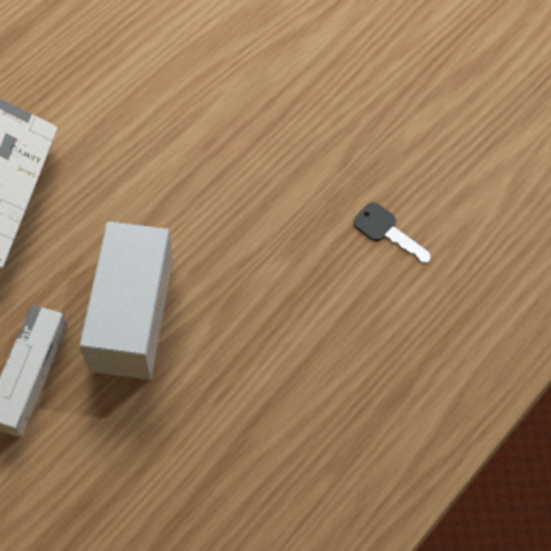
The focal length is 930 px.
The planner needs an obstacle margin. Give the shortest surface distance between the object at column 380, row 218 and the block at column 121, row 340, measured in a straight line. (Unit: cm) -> 12.2
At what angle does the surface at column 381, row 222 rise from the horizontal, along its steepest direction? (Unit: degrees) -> 0
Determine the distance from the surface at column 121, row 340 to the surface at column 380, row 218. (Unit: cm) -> 19.6
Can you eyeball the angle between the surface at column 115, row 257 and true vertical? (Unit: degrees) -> 90
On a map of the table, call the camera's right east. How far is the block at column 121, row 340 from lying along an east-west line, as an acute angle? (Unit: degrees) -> 83
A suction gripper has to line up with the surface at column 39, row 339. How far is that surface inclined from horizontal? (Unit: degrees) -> 0
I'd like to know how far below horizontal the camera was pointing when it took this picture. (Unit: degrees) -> 64
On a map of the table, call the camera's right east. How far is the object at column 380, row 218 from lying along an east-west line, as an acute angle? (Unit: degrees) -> 40
